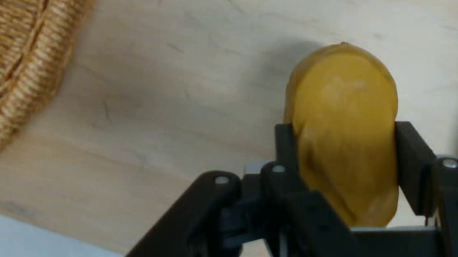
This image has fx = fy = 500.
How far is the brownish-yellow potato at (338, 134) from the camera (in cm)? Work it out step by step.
True size ≈ 3.6 cm
Opposite edges: (296, 135), (394, 134)
Size in pixels = √((394 − 296)² + (135 − 134)²) = 98 px
Depth = focal length × true size / size in pixels = 500 × 3.6 / 98 = 18.4 cm
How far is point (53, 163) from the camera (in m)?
0.27
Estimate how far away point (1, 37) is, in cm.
26.2
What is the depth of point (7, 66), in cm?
25.9
